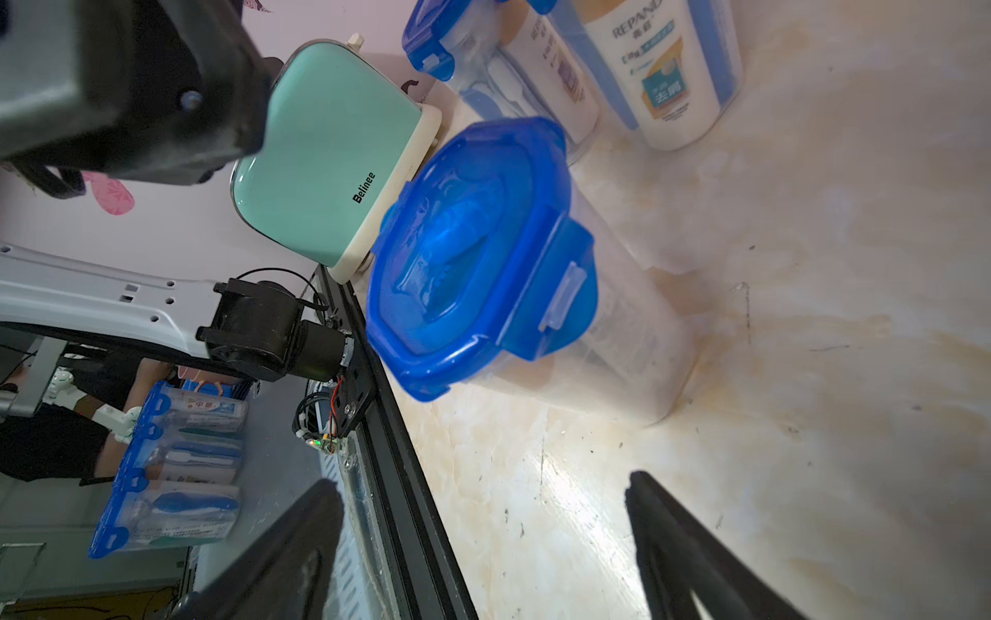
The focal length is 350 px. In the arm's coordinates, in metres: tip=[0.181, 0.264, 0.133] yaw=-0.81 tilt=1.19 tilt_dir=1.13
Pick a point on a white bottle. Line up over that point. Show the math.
White bottle: pixel (641, 33)
Where the gripper would land: (653, 521)
Offset right in the picture ≈ 0.077 m (measured in the arm's xy plane; from this camera angle, the point appears left of the landing spot)
Offset up in the picture ≈ 0.186 m
Picture right, in the arm's axes = (cos(yaw), sin(yaw)) = (cos(-0.81), sin(-0.81)) = (0.689, -0.724)
Picture up, in the arm's axes = (-sin(yaw), cos(yaw)) = (0.724, 0.689)
Move = offset right * picture right + offset up * picture up = 0.077 * (0.689, -0.724) + 0.186 * (0.724, 0.689) = (0.188, 0.072) m
Target = tip + move = (0.181, 0.264) + (0.188, 0.072) = (0.369, 0.336) m
Length of the move = sqrt(0.188^2 + 0.072^2) = 0.201 m
Lined up before moving (within 0.02 m)? 0.201 >= 0.02, so no
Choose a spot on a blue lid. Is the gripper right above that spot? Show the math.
Blue lid: pixel (483, 274)
Where the gripper would land: (653, 521)
Offset right in the picture ≈ 0.021 m (measured in the arm's xy plane; from this camera angle, the point appears left of the landing spot)
Offset up in the picture ≈ 0.047 m
Picture right, in the arm's axes = (cos(yaw), sin(yaw)) = (cos(-0.81), sin(-0.81)) = (0.689, -0.724)
Picture up, in the arm's axes = (-sin(yaw), cos(yaw)) = (0.724, 0.689)
Move = offset right * picture right + offset up * picture up = 0.021 * (0.689, -0.724) + 0.047 * (0.724, 0.689) = (0.048, 0.017) m
Target = tip + move = (0.181, 0.264) + (0.048, 0.017) = (0.229, 0.281) m
Length of the move = sqrt(0.048^2 + 0.017^2) = 0.051 m
Lined up (within 0.02 m)? 0.051 >= 0.02, so no
